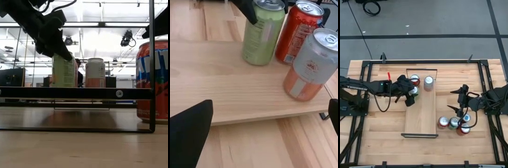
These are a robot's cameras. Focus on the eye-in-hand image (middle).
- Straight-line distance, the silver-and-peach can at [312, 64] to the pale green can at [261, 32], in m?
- 0.105 m.
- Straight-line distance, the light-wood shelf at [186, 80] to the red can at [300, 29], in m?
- 0.225 m.
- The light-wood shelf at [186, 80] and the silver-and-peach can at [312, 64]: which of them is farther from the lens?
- The light-wood shelf.
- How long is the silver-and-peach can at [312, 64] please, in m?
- 0.134 m.
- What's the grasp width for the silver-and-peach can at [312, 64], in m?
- 0.063 m.
